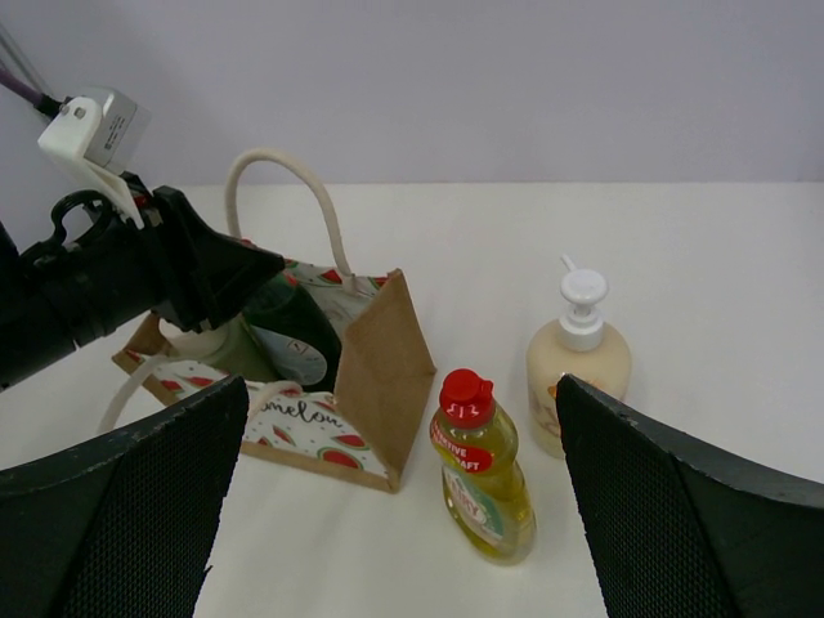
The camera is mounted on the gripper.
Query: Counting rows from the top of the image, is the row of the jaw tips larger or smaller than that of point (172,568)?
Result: smaller
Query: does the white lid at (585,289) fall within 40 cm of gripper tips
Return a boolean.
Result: true
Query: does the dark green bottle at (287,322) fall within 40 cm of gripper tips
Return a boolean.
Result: true
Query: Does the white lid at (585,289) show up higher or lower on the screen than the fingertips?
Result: higher
